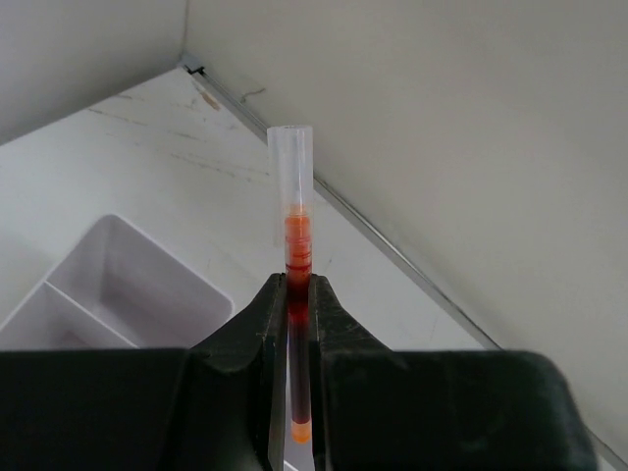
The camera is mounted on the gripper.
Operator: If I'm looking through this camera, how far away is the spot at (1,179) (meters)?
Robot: 0.326
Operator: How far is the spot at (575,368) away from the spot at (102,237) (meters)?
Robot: 0.517
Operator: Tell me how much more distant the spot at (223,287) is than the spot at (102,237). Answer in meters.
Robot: 0.136
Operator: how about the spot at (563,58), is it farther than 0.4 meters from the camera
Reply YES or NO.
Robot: NO
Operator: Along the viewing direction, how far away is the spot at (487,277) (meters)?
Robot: 0.451
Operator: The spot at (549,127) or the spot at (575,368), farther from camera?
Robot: spot at (575,368)
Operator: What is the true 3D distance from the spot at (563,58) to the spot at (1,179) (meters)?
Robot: 0.464
